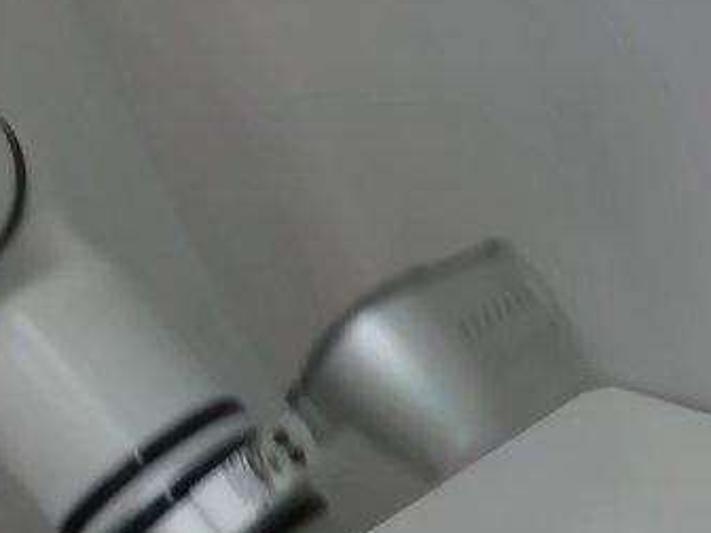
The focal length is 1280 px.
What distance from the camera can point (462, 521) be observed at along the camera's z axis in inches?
31.75

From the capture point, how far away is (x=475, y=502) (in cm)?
82.1

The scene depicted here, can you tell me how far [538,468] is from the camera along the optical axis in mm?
826

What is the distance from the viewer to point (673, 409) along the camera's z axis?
0.821 m

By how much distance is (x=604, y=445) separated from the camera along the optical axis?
81.7cm
